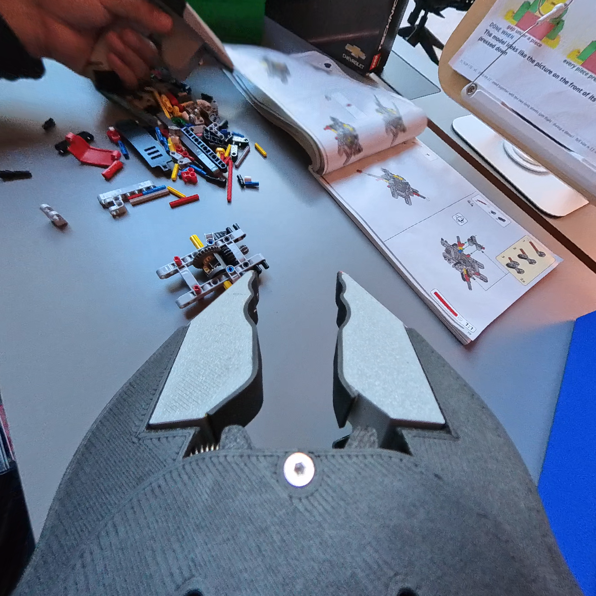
Q1. Check: the point at (409, 298) nearer than 10 cm to camera?
A1. no

Q2. Can you tell if the point at (95, 151) is closer to the camera than the point at (422, 9)?
A2. yes

Q3. Estimate the camera's range to the point at (120, 80). Use cm.
A3. 29.6 cm

Q4. What's the distance from my viewpoint to the point at (541, 330), in cm?
A4. 26.8 cm

